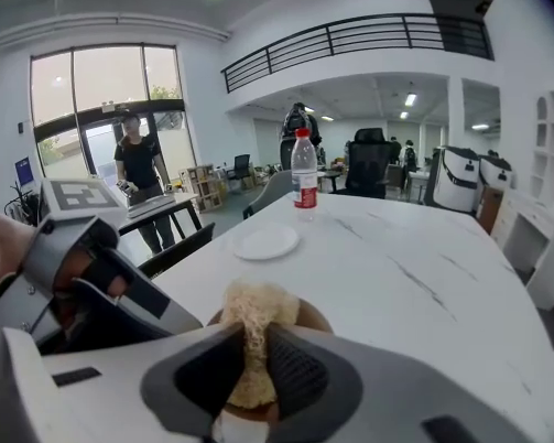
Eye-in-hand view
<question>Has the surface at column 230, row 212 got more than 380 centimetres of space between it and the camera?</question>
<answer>no</answer>
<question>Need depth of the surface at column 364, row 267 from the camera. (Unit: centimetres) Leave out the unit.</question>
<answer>26</answer>
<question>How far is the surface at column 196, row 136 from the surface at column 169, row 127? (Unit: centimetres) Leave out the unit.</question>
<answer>73</answer>
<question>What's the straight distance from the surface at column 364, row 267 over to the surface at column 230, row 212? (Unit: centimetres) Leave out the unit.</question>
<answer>285</answer>
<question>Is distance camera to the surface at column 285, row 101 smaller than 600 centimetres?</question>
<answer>yes</answer>
